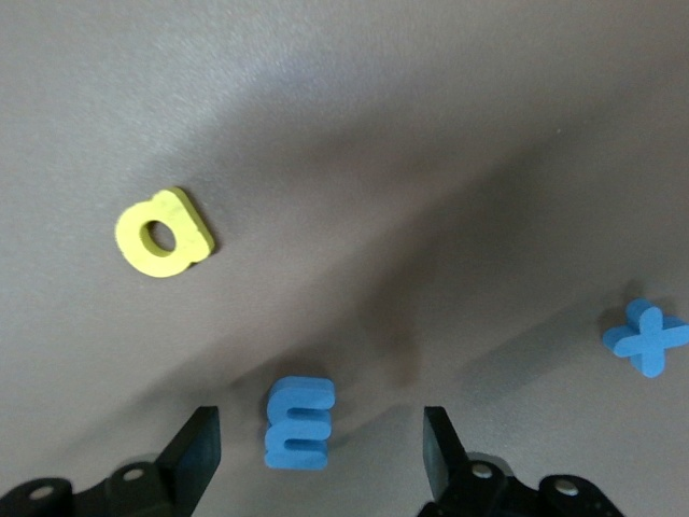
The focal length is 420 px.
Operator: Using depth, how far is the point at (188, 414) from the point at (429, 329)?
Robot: 9.5 centimetres.
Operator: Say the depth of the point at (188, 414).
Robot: 15.5 centimetres.
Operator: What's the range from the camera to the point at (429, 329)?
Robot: 15.0 centimetres.
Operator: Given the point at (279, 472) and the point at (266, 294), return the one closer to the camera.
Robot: The point at (266, 294).
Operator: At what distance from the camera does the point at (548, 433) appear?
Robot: 16.8 centimetres.
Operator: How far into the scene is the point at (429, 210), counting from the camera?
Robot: 13.7 centimetres.
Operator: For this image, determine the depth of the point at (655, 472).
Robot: 17.7 centimetres.
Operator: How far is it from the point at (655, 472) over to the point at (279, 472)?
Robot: 15.9 centimetres.
